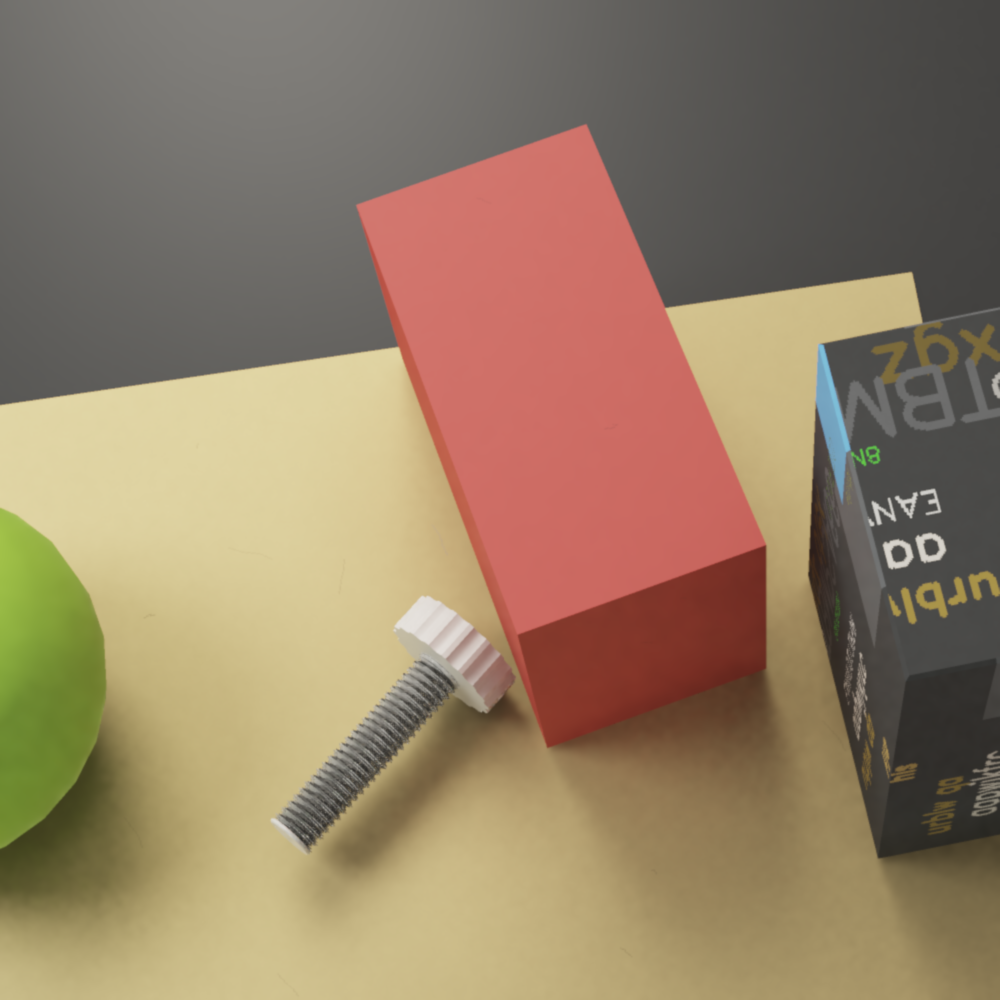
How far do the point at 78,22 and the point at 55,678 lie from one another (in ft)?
0.71

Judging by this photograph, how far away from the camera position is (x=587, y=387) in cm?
51.7

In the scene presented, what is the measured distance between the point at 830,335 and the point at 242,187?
0.510ft

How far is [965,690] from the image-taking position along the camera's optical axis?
44.8cm

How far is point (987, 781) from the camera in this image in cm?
50.5

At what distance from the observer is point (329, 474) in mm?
597

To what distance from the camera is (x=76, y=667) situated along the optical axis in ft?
1.73

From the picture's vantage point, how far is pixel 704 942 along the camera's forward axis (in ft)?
1.78

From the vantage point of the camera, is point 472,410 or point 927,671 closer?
point 927,671

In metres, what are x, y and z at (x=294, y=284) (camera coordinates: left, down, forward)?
(0.052, -0.054, 0.620)

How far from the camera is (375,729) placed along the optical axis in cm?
55.1

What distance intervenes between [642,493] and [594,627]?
2.9cm

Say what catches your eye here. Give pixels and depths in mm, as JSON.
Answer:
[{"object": "block", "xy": [571, 435], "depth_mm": 513}]

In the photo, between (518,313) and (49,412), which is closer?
(518,313)

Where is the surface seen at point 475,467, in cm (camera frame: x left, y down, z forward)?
(0.5, -0.7, 51.2)

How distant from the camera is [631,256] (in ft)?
1.73

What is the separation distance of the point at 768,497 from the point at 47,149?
0.21 m
